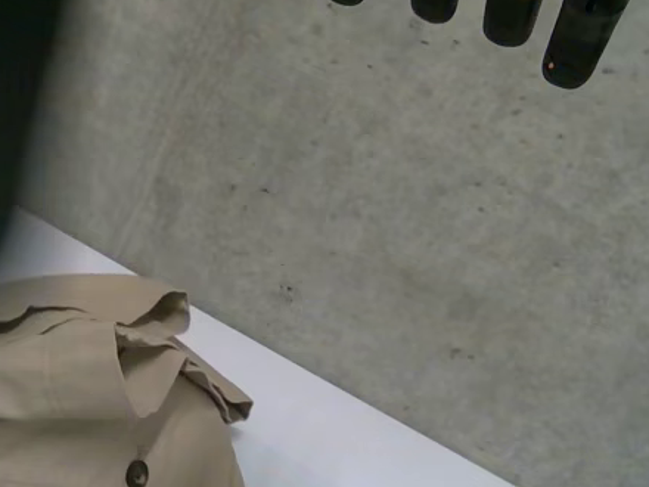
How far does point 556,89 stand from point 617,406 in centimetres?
35.2

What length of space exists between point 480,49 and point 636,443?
0.463 metres

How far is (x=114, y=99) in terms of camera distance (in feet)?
2.228

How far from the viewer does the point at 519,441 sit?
671mm

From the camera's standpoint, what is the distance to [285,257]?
67.9 cm

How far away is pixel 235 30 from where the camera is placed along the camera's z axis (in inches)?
25.11

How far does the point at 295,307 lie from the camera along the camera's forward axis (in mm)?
688

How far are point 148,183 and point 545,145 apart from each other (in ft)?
1.478

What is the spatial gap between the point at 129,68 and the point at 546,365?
0.583 meters

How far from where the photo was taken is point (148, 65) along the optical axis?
664 mm

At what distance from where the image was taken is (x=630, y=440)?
64.8 centimetres

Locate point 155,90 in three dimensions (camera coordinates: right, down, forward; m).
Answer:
(-0.196, -0.178, 0.668)

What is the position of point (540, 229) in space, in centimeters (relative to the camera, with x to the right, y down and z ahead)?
(23.0, -1.5, 62.0)

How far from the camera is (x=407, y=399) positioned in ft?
2.249
